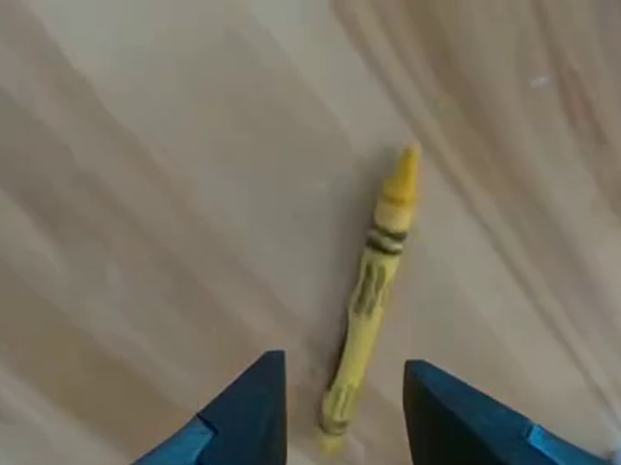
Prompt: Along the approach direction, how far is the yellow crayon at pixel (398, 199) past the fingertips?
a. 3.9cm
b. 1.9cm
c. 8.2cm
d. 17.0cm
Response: b

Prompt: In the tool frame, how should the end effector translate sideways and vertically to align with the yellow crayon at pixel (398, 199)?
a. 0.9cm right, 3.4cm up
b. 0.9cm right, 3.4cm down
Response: a

